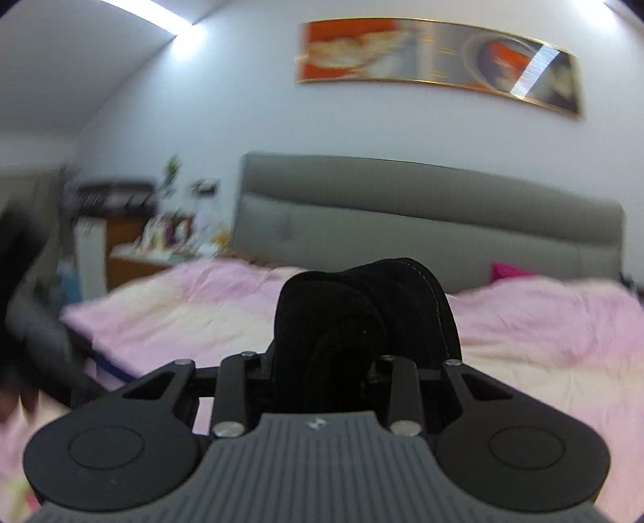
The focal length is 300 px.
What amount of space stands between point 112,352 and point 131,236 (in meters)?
1.455

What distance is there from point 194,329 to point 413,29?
1626 mm

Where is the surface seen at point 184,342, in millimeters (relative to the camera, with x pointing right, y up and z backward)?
(-280, -153, -574)

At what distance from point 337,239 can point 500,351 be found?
80.6cm

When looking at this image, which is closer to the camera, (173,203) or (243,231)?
(243,231)

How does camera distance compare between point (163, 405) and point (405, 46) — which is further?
point (405, 46)

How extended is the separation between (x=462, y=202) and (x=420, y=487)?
1.242m

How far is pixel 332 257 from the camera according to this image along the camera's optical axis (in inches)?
48.27

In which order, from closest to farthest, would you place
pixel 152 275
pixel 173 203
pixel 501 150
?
pixel 501 150
pixel 152 275
pixel 173 203

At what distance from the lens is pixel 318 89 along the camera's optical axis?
135.5 cm

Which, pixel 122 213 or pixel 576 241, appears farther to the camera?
pixel 122 213

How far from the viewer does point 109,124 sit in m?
1.872

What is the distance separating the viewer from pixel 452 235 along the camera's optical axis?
3.592 ft

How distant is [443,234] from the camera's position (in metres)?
1.106

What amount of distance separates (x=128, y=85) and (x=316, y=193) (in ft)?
6.520

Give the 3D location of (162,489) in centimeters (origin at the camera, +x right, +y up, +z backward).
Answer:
(-2.8, -3.9, -3.7)

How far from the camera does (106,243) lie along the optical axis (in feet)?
4.819

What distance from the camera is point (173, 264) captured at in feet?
4.238

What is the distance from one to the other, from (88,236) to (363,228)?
1.667 meters

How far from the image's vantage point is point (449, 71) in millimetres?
1123

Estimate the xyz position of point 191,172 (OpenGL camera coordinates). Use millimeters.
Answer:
(-788, 597, -1692)

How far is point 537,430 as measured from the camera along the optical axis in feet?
0.155

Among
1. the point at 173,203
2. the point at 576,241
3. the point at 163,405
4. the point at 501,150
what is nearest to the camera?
the point at 163,405
